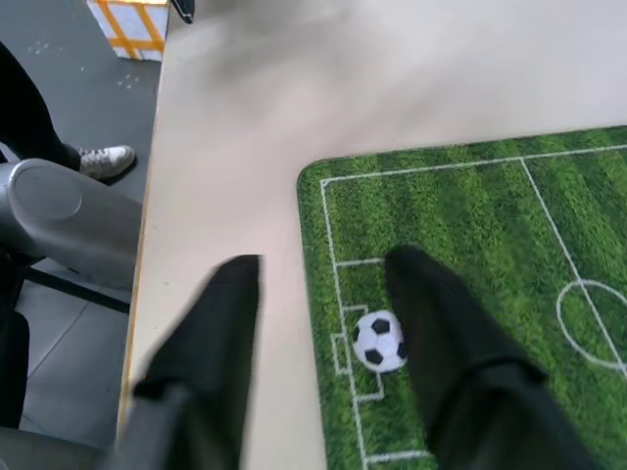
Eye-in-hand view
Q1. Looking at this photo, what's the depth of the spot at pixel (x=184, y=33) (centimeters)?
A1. Its depth is about 28 centimeters.

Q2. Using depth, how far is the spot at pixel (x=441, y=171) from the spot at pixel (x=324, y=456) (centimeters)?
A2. 14 centimeters or so.

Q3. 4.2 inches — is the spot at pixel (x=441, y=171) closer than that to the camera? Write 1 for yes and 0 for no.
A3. 0

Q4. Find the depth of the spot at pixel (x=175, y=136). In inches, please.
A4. 9 inches from the camera.

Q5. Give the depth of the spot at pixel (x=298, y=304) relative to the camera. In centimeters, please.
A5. It's about 17 centimeters away.

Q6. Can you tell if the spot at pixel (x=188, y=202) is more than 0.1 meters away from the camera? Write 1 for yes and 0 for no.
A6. 1

